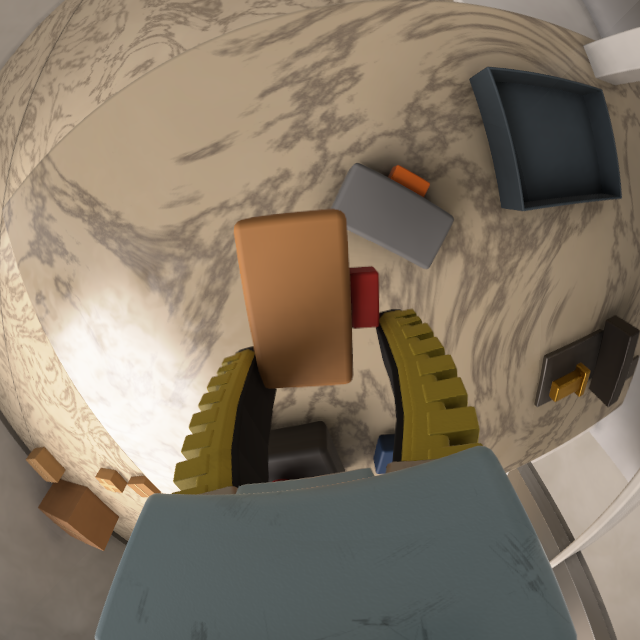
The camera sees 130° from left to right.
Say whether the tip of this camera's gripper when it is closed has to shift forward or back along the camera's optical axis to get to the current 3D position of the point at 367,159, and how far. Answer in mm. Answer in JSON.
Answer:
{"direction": "forward", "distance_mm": 63}

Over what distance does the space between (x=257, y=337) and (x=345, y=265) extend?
4.9cm

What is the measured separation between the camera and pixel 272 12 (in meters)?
0.593

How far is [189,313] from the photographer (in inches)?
10.08

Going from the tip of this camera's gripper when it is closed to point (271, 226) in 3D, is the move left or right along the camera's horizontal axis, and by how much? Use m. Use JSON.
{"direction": "left", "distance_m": 0.020}

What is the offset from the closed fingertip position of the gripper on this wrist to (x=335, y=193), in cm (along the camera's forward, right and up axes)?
(7.5, 1.1, 12.3)

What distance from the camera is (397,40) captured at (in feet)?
0.498

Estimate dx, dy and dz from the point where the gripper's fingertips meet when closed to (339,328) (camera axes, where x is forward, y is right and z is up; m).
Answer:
(-0.021, 0.007, 0.016)

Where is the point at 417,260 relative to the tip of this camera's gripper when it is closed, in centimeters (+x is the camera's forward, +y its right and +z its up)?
(6.8, 7.5, 6.6)

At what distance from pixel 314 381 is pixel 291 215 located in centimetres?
7.4

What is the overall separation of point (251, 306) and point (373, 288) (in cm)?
5.2

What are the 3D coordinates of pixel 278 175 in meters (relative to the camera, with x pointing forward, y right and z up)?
(0.207, -0.034, 0.118)

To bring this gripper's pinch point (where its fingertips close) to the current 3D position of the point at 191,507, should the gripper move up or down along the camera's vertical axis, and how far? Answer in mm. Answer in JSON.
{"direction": "down", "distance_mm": 20}

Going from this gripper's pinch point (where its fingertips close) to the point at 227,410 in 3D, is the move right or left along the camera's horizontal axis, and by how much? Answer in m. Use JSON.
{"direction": "left", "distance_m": 0.035}

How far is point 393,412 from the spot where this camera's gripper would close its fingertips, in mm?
208

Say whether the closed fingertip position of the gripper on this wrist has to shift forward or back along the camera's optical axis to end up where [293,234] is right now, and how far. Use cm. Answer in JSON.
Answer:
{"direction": "back", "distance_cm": 3.6}

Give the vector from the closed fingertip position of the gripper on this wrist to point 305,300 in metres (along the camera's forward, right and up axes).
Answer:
(-0.026, -0.007, 0.027)

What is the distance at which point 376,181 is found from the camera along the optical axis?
0.183 metres

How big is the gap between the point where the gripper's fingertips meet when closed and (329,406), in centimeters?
18.0

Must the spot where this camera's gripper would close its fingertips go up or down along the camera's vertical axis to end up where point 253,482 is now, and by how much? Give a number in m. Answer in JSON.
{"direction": "down", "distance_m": 0.032}
